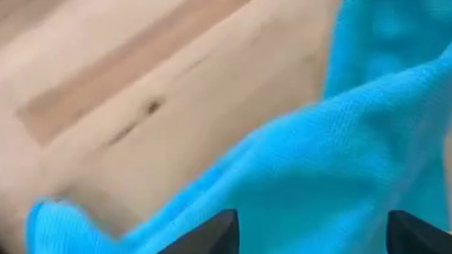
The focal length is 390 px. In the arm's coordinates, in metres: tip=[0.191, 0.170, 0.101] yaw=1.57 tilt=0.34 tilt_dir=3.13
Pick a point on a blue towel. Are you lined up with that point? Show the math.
Blue towel: at (339, 164)
Going straight down, the gripper lands at: (306, 208)
Error right in the image ≈ 0.013 m
Error up in the image ≈ 0.019 m
Image right, in the arm's axes = (cos(yaw), sin(yaw)) = (cos(1.57), sin(1.57)) = (0.001, 1.000)
Image up, in the arm's axes = (-sin(yaw), cos(yaw)) = (-1.000, 0.001)
Move = error right * image right + error up * image up = 0.013 * (0.001, 1.000) + 0.019 * (-1.000, 0.001) = (-0.019, 0.013) m
New position = tip + move = (0.191, 0.170) + (-0.019, 0.013) = (0.172, 0.183) m
Length of the move = sqrt((-0.019)^2 + 0.013^2) = 0.023 m
Lined up (within 0.02 m)? 0.023 >= 0.02, so no
